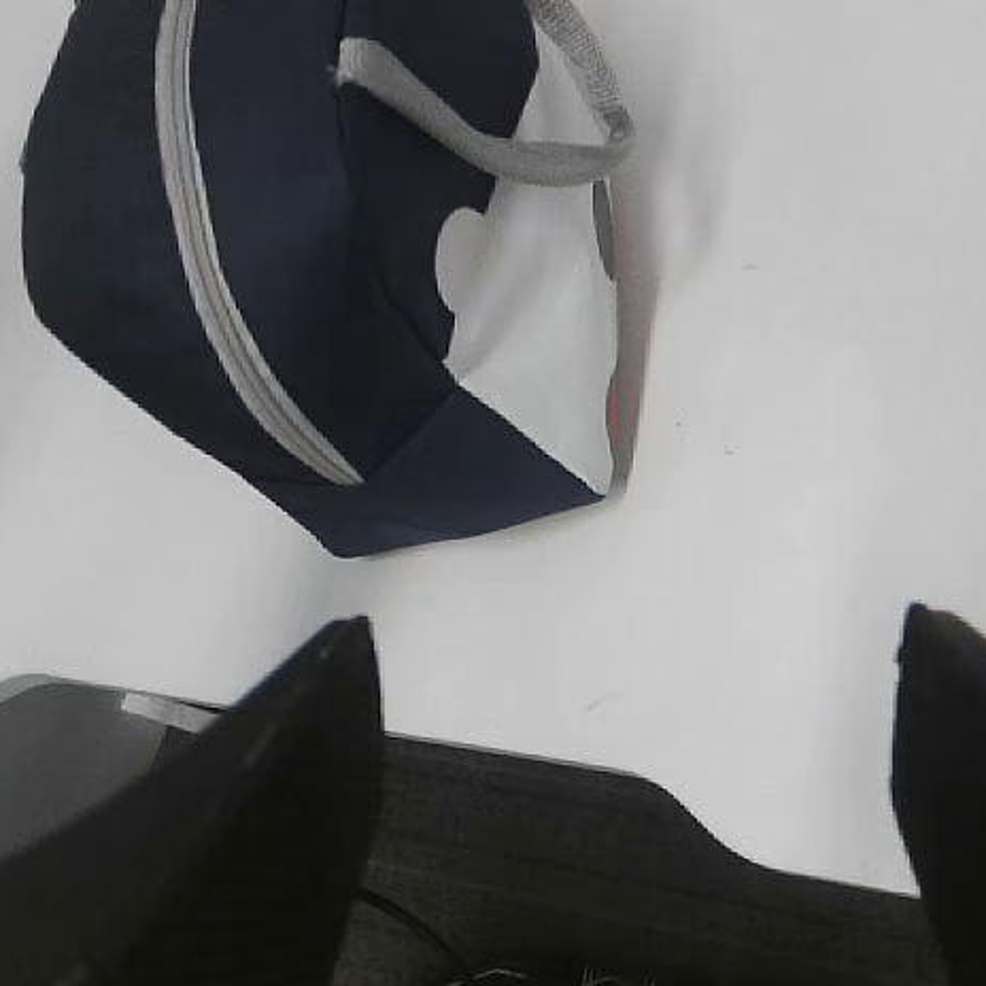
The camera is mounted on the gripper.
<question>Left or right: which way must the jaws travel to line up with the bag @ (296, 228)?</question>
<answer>Left.</answer>
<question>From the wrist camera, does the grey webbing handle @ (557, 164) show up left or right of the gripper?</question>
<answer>Left.</answer>
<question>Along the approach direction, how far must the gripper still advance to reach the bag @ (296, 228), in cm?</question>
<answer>Roughly 22.7 centimetres.</answer>
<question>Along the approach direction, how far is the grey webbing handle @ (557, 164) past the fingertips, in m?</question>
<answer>Roughly 0.289 metres.</answer>
